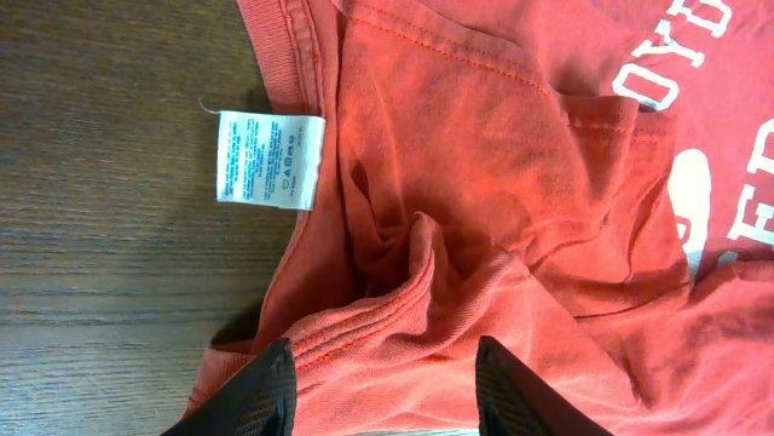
How far is the white care label laterally from where the fingertips are? (in meters) Number only. Positive means right.
-0.044
Find the distance between the white care label and the camera. (in meters) Number only.
0.146
Figure out if the end effector must move up or down in its own image frame to point at the white care label.
up
